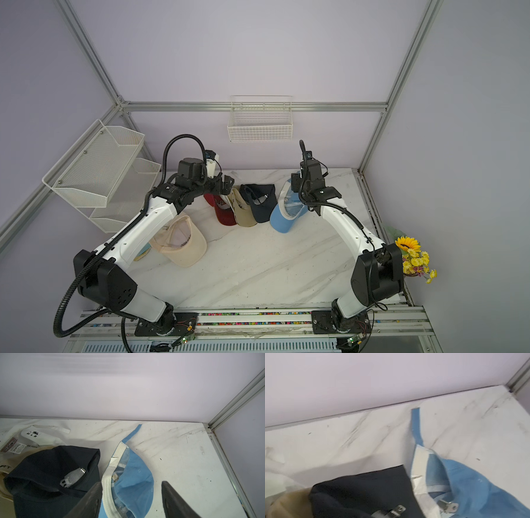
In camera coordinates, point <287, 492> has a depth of 337 millimeters.
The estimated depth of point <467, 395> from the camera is 697 millimeters.
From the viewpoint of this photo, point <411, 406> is 598 millimeters away.
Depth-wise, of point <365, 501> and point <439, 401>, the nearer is point <365, 501>.
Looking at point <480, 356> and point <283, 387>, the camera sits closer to point <283, 387>.
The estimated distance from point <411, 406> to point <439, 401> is 82 millimeters.
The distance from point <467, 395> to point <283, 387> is 475 millimeters.
